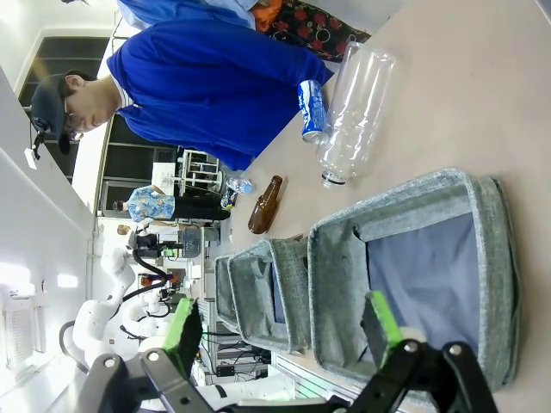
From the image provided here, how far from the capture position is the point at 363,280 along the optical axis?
46.0 cm

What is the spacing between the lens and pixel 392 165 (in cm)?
42.6

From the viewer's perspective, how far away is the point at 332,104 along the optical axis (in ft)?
1.91

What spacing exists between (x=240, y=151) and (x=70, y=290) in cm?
417.6

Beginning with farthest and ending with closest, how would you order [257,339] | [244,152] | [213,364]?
[213,364], [244,152], [257,339]

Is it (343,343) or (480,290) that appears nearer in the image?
(480,290)

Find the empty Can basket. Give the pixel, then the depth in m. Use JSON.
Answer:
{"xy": [405, 194], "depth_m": 0.301}

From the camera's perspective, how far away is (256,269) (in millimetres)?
820

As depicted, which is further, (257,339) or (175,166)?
(175,166)

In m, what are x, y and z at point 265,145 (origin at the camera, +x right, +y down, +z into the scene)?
(-0.031, -0.201, 0.923)

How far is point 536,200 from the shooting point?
221mm

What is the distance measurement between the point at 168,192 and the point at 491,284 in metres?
4.55

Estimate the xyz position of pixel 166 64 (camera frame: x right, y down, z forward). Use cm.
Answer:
(-25.0, -34.0, 62.5)

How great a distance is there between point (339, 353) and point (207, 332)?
79.85 inches

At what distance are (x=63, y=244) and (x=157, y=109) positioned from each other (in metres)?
3.88

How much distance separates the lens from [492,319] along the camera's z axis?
0.661 ft

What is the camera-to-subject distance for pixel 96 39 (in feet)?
12.74

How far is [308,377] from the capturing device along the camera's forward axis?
2.849 feet
